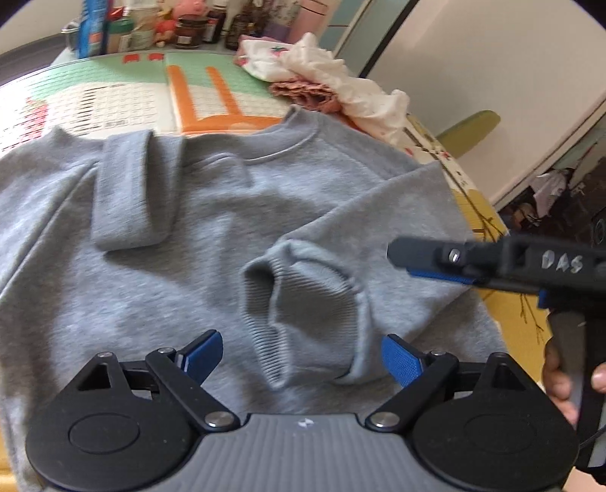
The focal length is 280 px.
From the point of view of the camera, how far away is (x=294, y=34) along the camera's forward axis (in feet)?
1.84

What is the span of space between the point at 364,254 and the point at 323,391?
0.12 metres

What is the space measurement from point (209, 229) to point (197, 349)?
0.12 metres

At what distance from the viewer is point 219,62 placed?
15.92 inches

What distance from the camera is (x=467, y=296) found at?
0.906 ft

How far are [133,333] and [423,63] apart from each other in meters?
2.03

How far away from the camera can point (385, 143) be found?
0.40 meters

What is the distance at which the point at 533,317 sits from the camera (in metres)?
0.39

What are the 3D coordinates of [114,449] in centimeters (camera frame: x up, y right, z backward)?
(-3.9, -4.0, -4.0)

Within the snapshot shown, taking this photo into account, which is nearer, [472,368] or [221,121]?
[472,368]

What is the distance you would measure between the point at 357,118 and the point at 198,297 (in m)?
0.39

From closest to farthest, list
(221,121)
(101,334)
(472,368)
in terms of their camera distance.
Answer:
1. (472,368)
2. (101,334)
3. (221,121)

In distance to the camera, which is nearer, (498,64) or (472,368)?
(472,368)

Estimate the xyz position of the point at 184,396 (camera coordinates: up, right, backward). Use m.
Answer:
(-0.036, -0.033, -0.066)

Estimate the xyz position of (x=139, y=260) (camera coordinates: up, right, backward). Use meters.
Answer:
(0.003, -0.114, -0.172)

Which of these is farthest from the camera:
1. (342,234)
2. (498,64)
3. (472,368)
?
(498,64)

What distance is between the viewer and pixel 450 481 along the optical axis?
0.118ft

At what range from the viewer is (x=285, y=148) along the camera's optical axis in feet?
0.97

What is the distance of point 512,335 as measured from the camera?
1.060 ft

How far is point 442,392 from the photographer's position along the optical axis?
0.07 meters

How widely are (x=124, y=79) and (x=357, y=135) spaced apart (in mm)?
371

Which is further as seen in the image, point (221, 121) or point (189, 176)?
point (221, 121)

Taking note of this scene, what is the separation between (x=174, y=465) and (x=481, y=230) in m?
0.53
